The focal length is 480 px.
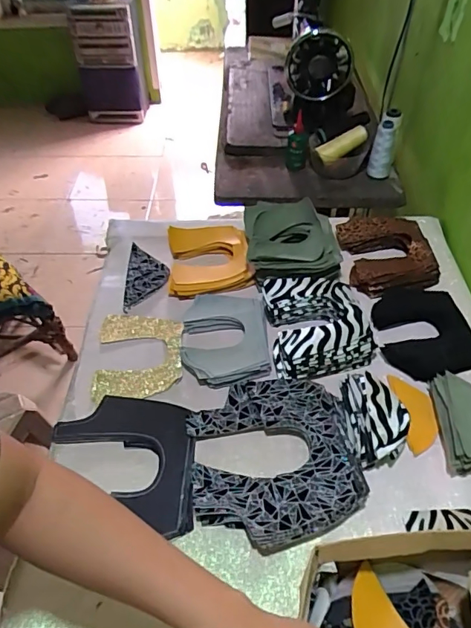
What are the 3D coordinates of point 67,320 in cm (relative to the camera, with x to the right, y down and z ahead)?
(-58.5, 2.3, 167.8)

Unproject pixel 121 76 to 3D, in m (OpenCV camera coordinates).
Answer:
(-0.586, -1.221, 2.466)

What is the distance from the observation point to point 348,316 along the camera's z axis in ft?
2.195

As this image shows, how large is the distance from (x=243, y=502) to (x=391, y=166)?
2.474ft

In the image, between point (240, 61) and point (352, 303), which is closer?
point (352, 303)

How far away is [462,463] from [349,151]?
0.679 m

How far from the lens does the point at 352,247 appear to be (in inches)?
32.66

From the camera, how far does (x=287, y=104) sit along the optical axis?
3.751ft

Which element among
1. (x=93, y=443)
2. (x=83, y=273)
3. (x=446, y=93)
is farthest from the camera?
(x=83, y=273)

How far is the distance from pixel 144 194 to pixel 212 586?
205.3 cm

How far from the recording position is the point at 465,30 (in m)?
0.799

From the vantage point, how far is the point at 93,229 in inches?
82.18

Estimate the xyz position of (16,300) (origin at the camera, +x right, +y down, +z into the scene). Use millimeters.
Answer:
(-592, -36, 1300)

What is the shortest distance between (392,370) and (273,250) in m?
0.258

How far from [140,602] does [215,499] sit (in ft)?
0.615

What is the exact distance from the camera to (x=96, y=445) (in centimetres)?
59.6

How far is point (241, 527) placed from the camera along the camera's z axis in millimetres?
527

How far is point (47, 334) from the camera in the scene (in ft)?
4.698

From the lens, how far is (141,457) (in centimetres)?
59.2

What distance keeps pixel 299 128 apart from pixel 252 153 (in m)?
0.125

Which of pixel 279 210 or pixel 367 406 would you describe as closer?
pixel 367 406

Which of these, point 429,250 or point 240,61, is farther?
point 240,61

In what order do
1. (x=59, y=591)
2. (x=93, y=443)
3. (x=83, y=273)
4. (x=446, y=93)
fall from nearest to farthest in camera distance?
(x=59, y=591) < (x=93, y=443) < (x=446, y=93) < (x=83, y=273)
